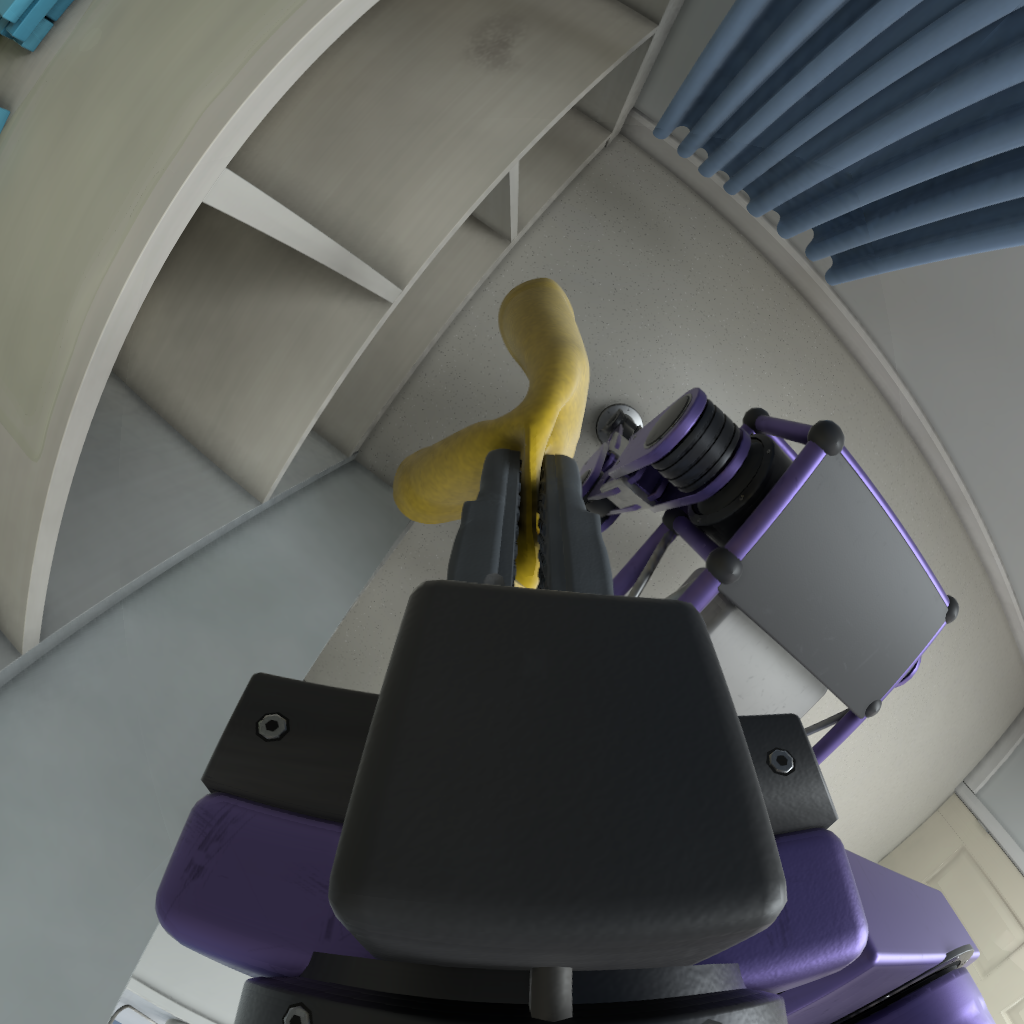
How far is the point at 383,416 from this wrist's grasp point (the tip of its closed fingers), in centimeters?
84.3

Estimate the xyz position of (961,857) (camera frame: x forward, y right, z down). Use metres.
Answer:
(1.087, 1.830, 1.406)

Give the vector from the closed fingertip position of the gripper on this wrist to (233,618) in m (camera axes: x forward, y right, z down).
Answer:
(0.240, -0.264, 0.111)

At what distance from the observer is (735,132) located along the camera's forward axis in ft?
1.37

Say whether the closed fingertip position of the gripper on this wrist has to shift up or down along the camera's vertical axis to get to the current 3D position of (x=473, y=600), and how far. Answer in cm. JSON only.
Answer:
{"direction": "down", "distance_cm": 2.1}

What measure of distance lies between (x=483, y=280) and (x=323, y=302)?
1.455 feet

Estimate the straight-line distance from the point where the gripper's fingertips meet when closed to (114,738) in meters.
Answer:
0.32

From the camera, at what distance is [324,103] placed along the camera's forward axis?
43.3 centimetres

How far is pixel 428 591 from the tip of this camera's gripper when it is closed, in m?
0.12

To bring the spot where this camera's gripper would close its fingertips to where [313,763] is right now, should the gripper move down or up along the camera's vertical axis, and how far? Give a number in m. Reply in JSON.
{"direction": "down", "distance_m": 0.043}

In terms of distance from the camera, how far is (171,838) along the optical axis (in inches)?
8.17

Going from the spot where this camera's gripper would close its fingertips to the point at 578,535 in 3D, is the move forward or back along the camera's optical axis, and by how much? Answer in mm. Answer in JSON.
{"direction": "back", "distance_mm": 48}

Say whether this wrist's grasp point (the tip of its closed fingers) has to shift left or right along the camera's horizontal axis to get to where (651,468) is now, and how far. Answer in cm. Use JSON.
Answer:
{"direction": "right", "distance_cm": 15.0}

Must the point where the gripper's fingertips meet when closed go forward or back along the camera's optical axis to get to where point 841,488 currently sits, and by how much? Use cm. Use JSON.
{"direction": "forward", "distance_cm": 21.4}

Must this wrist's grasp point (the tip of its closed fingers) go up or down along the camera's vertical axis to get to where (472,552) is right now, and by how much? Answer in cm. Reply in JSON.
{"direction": "down", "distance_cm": 2.2}

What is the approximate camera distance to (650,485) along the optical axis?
1.772 ft

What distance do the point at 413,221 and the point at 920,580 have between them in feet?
2.21

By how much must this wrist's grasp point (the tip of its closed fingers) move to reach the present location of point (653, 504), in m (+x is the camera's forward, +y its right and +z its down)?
(0.373, 0.151, 0.004)

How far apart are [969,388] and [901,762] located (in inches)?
54.30

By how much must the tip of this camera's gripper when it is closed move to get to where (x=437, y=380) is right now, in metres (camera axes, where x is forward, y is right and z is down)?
(0.764, -0.149, -0.240)
